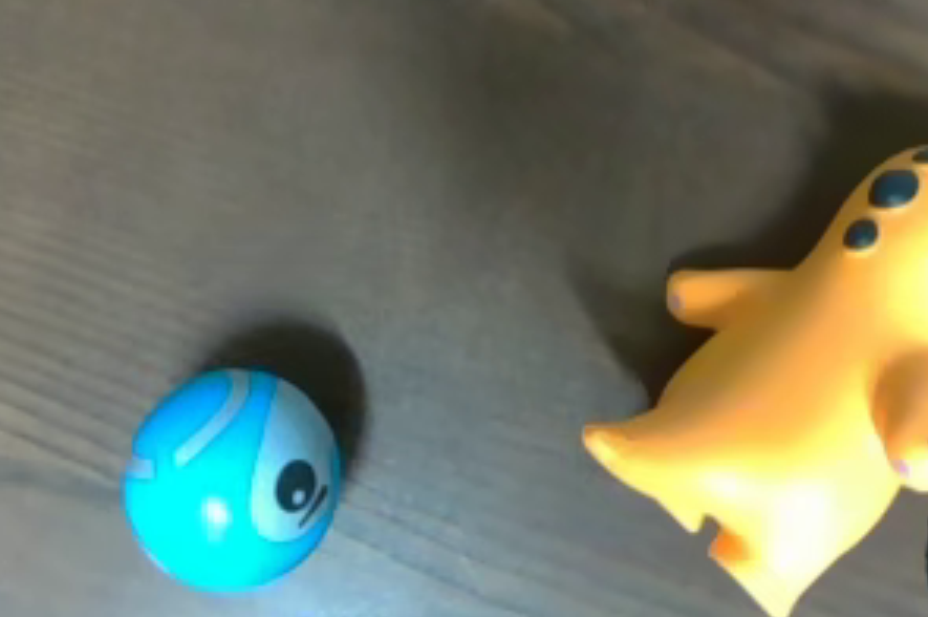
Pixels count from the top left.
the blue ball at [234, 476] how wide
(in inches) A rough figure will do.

Looks like 2 inches.

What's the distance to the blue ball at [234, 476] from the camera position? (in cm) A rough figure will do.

26 centimetres or so.

